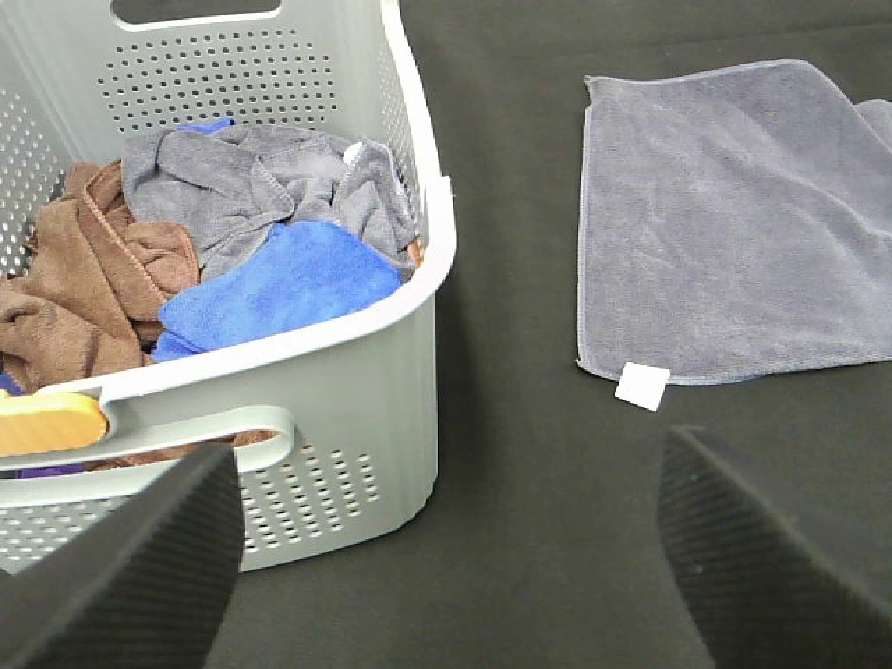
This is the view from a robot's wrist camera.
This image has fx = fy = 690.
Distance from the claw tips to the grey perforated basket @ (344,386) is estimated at 13 cm.
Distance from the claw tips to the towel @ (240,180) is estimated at 40 cm.
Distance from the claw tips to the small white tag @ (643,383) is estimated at 33 cm.
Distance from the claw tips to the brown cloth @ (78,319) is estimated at 34 cm.
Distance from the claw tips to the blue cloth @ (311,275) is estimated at 31 cm.
